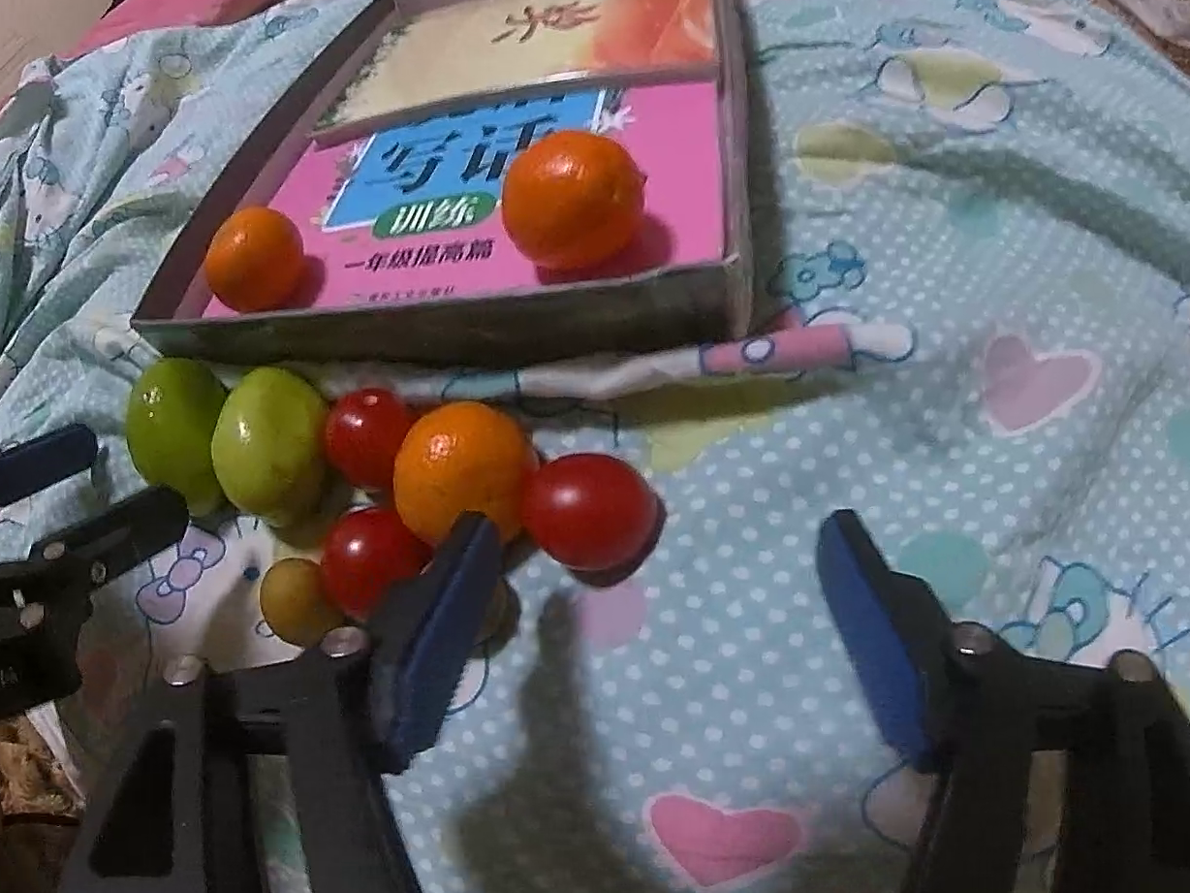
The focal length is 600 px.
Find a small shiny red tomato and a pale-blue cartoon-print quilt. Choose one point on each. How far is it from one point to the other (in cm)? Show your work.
Small shiny red tomato: at (589, 511), depth ≈ 12.7 cm
Pale-blue cartoon-print quilt: at (1101, 406), depth ≈ 12.8 cm
Gap across the image ≈ 13.5 cm
Depth gap = 12.8 - 12.7 = 0.1 cm
Straight-line distance = √(gap across the image² + depth gap²) = √(13.5² + 0.1²) = 13.5 cm
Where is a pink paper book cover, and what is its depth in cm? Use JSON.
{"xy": [395, 213], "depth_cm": 20.8}
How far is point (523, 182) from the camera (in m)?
0.15
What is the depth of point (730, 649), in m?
0.12
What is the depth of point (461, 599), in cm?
8.9
